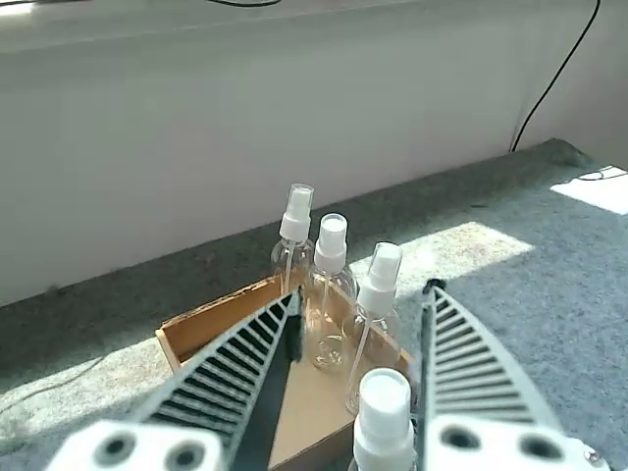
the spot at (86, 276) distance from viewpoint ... 47.8 centimetres
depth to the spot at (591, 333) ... 39.3 centimetres
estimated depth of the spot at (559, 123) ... 71.9 centimetres
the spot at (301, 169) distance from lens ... 53.6 centimetres
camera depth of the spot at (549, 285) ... 44.6 centimetres
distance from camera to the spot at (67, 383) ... 37.2 centimetres
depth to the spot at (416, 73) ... 54.0 centimetres
